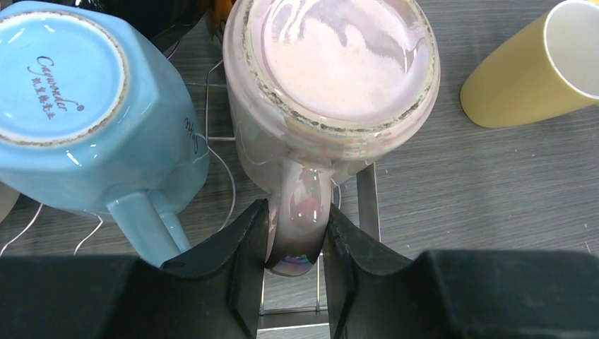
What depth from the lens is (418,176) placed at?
0.293 m

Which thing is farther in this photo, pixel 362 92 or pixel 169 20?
pixel 169 20

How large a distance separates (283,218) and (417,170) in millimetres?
219

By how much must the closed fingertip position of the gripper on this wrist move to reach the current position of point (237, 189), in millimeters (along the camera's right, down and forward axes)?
(-49, -2, 108)

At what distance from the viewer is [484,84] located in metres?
0.279

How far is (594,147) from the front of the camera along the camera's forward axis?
0.342 metres

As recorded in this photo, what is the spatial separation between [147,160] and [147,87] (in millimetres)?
27

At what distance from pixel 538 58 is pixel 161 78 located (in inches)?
10.12

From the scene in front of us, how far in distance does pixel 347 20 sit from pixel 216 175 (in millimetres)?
176

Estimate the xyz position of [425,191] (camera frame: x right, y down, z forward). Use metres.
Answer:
(0.121, 0.019, 0.291)

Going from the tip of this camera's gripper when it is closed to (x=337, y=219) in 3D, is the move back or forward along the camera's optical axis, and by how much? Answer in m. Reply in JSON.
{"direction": "back", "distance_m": 0.034}

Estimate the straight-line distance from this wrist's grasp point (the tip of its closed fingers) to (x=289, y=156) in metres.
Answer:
0.044

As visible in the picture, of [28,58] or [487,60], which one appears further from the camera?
[487,60]

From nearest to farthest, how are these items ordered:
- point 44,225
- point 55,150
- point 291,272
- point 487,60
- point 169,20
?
point 55,150
point 291,272
point 169,20
point 44,225
point 487,60

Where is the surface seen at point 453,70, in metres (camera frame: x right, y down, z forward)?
(0.165, -0.108, 0.324)

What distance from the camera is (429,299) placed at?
0.034m

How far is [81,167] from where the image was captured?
0.317ft

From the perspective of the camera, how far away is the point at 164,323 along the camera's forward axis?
0.138 ft

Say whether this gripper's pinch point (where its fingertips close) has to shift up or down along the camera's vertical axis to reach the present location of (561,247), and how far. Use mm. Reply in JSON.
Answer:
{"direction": "down", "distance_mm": 60}

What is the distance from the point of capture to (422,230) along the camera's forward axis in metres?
0.284

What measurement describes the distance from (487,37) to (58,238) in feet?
1.496

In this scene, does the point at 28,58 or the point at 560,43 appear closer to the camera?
the point at 28,58

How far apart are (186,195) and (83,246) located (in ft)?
0.404

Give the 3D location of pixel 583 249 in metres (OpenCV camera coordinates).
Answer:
(0.295, 0.081, 0.314)

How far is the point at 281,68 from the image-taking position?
0.349ft

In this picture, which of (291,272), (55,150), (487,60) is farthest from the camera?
(487,60)

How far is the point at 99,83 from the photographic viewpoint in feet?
0.325
